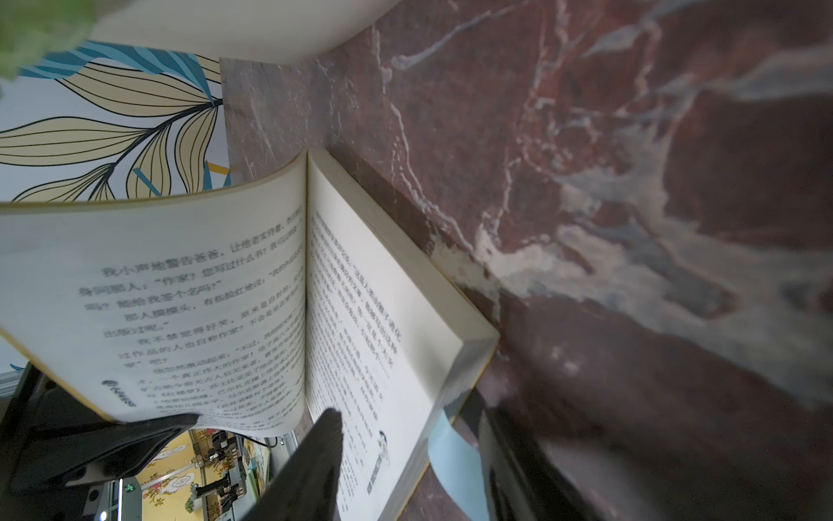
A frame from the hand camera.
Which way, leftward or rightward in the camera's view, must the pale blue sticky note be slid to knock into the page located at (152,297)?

leftward

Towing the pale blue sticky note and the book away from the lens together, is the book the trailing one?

no

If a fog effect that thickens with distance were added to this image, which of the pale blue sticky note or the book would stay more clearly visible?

the pale blue sticky note

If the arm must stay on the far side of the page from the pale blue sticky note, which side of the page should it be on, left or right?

left

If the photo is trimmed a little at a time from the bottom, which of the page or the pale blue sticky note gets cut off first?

the pale blue sticky note

